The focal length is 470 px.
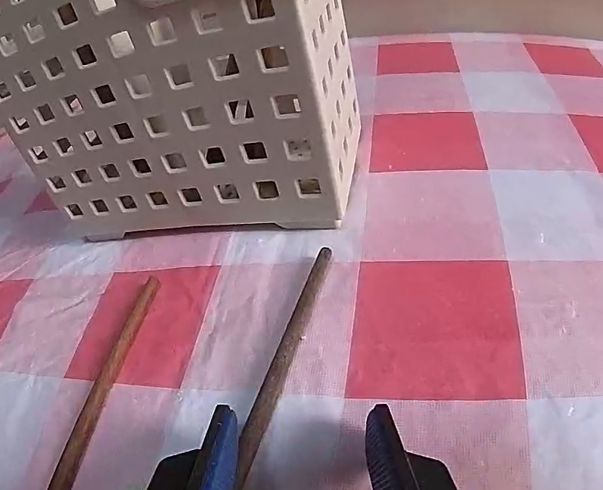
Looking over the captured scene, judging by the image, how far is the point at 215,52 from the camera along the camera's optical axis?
14.3cm

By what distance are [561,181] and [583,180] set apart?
0.038 ft

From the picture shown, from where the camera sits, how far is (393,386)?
13.6 cm

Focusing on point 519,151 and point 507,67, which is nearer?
point 519,151

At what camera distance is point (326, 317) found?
6.33 inches

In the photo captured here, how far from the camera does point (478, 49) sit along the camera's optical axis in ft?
1.013

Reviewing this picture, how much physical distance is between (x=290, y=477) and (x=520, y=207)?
14.0 cm

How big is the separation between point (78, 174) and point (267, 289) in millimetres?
105

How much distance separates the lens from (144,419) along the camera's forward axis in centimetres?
14.5

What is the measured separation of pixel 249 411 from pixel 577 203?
15.9 cm

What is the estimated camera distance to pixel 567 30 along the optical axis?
306 millimetres

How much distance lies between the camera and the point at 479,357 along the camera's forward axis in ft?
0.448

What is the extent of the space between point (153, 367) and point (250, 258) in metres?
0.059

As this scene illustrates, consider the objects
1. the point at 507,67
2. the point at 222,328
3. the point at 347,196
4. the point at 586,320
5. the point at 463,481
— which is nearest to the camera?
the point at 463,481

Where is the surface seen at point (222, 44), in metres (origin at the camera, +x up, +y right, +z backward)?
(0.065, -0.025, -0.140)

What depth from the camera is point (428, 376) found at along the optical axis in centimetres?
13.6

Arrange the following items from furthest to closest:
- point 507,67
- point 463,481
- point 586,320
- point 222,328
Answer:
point 507,67
point 222,328
point 586,320
point 463,481

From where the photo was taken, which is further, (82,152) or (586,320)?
(82,152)

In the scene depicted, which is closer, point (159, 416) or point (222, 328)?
point (159, 416)

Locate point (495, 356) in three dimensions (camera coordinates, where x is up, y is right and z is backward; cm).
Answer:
(-3.4, 6.2, -13.5)

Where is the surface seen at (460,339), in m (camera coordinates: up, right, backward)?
(-0.030, 0.052, -0.143)

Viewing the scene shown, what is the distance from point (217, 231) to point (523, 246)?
5.11 inches

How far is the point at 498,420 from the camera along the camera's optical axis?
0.120 meters
